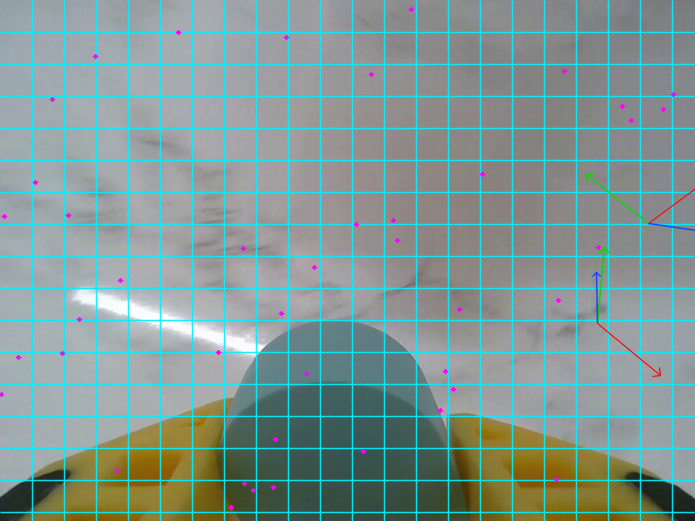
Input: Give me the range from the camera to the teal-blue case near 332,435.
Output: Around 6.4 centimeters
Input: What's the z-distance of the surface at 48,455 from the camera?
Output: Around 16.6 centimeters
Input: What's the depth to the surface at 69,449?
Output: Around 16.4 centimeters
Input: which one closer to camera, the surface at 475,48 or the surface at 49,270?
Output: The surface at 475,48
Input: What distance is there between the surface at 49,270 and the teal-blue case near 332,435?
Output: Around 12.5 centimeters
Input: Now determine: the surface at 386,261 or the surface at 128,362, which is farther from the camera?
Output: The surface at 128,362
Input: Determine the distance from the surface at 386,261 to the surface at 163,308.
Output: Around 7.5 centimeters
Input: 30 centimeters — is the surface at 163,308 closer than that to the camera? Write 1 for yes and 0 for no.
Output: 1
